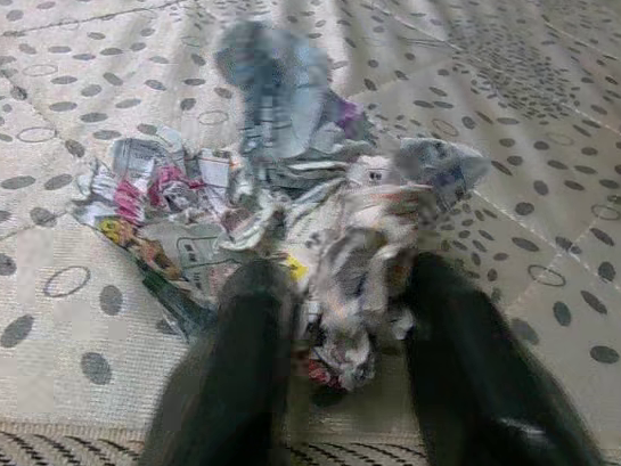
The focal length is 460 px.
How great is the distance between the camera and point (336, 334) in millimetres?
86

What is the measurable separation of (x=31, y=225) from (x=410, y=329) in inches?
3.56

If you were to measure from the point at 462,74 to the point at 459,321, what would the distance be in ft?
0.518

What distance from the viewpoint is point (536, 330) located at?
11.0 centimetres

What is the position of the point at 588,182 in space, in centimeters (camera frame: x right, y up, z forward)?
(9.6, 1.7, 16.2)

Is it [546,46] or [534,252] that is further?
[546,46]

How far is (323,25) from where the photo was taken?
0.673 feet

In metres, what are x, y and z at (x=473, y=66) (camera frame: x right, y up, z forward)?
(0.072, 0.074, 0.209)

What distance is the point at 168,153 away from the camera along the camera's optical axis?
130 millimetres

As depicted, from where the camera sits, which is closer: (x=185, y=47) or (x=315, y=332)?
(x=315, y=332)

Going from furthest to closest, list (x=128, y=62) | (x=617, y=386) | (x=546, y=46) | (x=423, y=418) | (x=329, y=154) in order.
(x=546, y=46) > (x=128, y=62) > (x=329, y=154) > (x=617, y=386) > (x=423, y=418)

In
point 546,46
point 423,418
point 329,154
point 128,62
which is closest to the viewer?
point 423,418

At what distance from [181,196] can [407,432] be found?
79 mm

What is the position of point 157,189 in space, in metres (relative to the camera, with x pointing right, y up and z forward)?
(-0.040, 0.011, 0.121)

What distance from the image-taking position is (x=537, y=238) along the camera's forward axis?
136 millimetres

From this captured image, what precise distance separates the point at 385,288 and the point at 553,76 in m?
0.185

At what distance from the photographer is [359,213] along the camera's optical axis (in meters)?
0.096

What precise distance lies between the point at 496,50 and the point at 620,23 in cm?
12.3

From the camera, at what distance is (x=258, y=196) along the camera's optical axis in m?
0.126

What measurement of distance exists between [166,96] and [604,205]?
148 millimetres

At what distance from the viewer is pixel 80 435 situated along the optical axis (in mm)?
81

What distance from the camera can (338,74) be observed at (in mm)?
177

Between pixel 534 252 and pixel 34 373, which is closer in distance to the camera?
pixel 34 373
